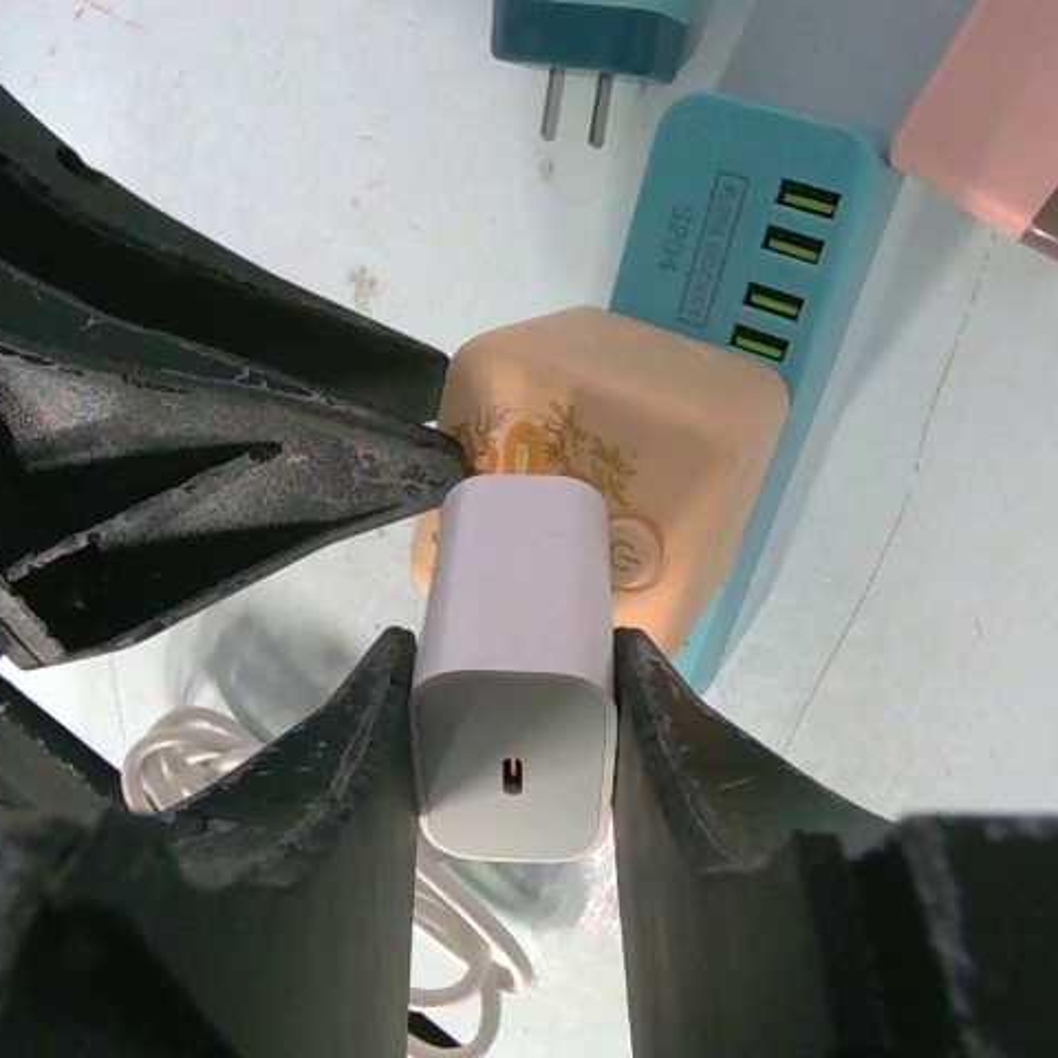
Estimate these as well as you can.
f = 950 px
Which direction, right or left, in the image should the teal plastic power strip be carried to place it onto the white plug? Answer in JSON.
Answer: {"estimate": "left"}
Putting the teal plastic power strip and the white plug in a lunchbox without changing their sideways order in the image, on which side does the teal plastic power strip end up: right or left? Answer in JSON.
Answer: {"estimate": "right"}
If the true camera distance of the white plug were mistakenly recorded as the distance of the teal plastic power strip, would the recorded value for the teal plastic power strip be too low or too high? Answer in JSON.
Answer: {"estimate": "too low"}
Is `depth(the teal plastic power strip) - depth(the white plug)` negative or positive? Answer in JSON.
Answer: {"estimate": "positive"}
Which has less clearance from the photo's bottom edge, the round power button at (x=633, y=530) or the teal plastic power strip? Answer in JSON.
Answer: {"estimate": "the round power button"}
